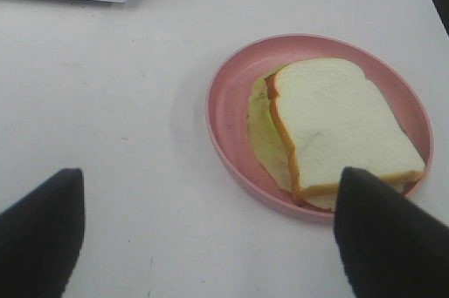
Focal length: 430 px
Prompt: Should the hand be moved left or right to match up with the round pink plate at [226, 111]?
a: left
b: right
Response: b

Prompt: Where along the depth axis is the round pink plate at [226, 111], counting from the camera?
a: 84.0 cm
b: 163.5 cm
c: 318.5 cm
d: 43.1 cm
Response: d

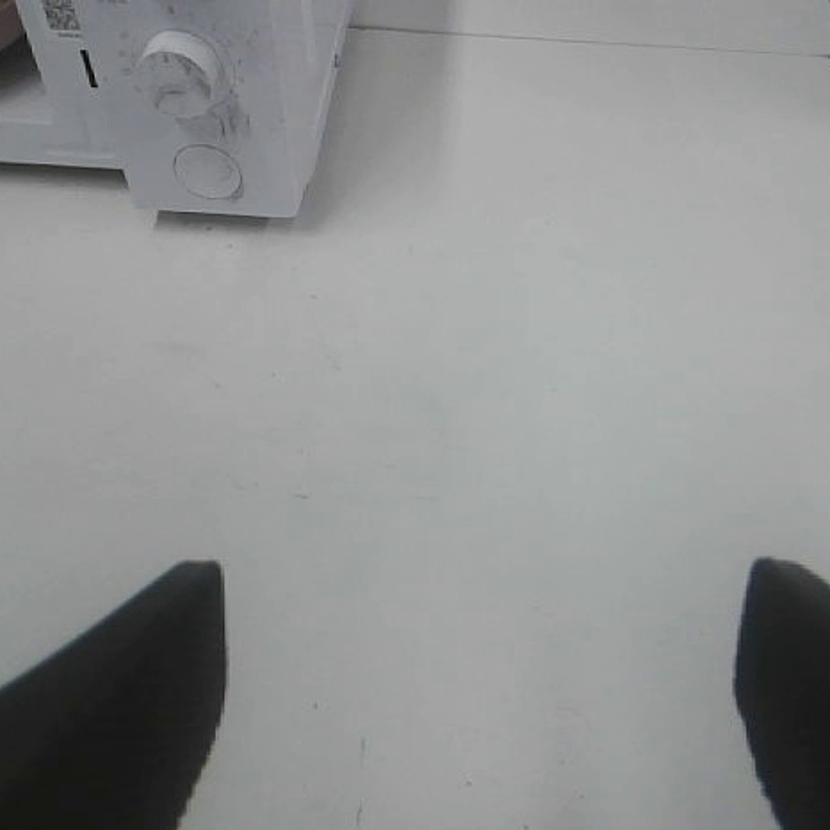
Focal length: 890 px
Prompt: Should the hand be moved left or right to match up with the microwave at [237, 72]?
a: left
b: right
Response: a

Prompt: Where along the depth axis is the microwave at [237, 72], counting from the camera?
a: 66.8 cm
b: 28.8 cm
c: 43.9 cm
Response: c

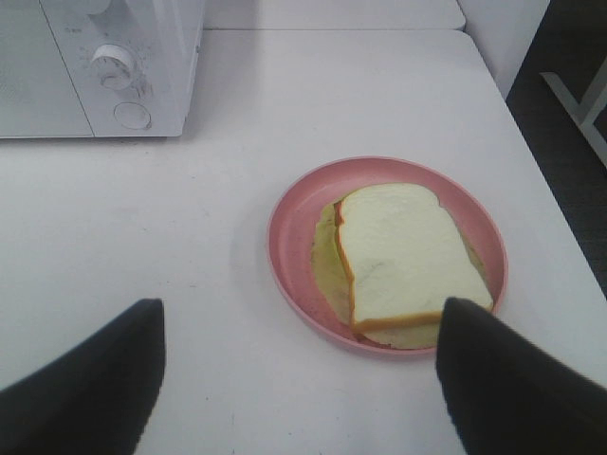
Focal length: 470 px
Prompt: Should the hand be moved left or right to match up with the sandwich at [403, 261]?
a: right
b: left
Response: a

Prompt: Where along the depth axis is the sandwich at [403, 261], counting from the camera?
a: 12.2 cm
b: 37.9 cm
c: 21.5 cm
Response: b

